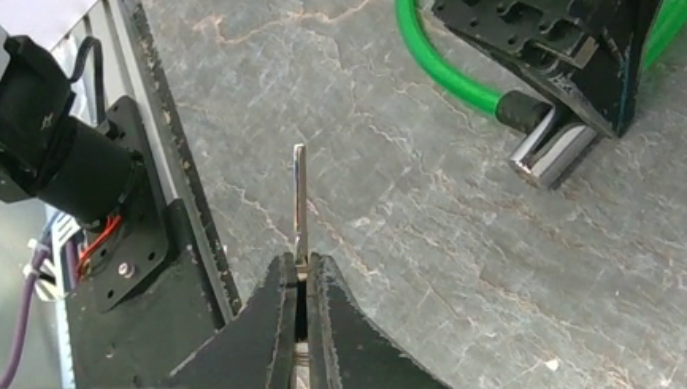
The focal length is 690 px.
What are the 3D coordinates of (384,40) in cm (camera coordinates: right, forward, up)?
(2.5, 41.8, 9.4)

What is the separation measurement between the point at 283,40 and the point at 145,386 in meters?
0.25

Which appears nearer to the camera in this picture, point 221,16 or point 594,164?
point 594,164

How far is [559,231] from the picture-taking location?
11.64 inches

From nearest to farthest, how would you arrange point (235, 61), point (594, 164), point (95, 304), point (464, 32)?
point (464, 32) < point (594, 164) < point (95, 304) < point (235, 61)

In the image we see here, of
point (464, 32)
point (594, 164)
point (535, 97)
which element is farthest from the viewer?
point (535, 97)

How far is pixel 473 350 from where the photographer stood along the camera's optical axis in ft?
0.96

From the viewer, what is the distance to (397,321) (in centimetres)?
32.2

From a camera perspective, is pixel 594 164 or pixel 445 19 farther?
pixel 594 164

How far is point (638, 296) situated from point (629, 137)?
71 mm

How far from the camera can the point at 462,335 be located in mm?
299

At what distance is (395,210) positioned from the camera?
0.35 meters

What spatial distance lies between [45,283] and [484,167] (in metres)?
0.36

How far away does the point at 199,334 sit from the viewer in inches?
15.37

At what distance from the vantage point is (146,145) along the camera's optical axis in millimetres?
518

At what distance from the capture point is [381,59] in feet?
1.35

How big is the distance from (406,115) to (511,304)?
5.08 inches

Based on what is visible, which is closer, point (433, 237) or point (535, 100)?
point (535, 100)

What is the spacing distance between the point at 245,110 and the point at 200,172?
0.173 ft

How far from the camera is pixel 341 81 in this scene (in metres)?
0.42

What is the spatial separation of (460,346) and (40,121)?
288 millimetres

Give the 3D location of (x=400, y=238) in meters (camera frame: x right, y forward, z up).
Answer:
(0.028, 0.342, -0.022)

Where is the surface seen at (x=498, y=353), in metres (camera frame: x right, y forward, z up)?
(0.064, 0.286, -0.065)
